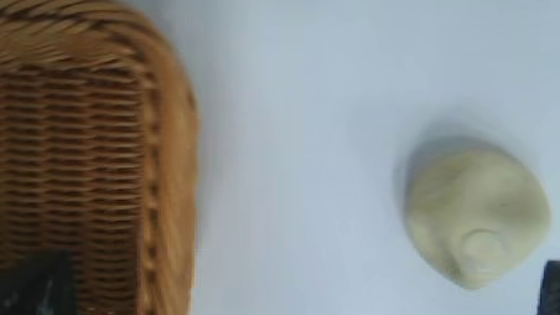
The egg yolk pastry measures 0.061 m across.
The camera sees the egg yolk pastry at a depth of 0.257 m.
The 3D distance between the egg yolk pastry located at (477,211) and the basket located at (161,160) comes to 0.128 m.
